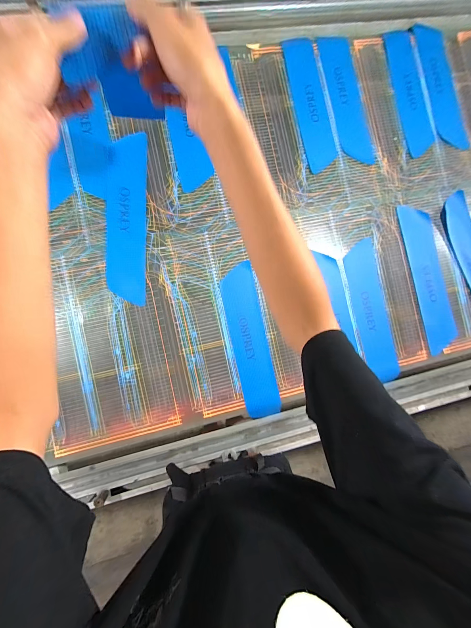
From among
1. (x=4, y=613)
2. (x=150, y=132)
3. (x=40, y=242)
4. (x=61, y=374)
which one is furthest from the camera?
(x=150, y=132)

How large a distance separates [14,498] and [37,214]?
23.1cm

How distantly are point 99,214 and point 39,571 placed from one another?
725 mm

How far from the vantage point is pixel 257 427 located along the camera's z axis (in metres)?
0.692

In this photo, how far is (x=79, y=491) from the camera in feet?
1.983

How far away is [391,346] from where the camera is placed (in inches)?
30.43

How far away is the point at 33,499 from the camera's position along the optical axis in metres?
0.184

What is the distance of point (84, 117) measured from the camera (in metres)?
0.680

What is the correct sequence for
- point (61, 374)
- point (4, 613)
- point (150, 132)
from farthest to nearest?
point (150, 132)
point (61, 374)
point (4, 613)

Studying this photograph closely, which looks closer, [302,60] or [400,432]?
[400,432]

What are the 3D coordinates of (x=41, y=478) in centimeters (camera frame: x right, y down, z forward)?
(-16.5, 14.0, 20.1)

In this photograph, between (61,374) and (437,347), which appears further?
(437,347)

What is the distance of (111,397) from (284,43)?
4.001 feet

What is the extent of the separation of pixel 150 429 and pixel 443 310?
1.001 m

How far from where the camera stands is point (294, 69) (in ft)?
2.484

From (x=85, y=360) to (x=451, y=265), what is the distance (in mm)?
1193

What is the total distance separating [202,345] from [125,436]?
0.319m

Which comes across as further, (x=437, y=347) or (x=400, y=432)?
(x=437, y=347)

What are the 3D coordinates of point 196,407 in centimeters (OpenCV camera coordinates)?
(-10.9, 26.4, 66.9)

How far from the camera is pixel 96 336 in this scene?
643 mm

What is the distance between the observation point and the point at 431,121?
82.3 centimetres

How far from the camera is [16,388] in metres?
0.202

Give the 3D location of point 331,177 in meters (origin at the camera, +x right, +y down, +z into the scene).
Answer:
(0.309, -0.441, 0.761)
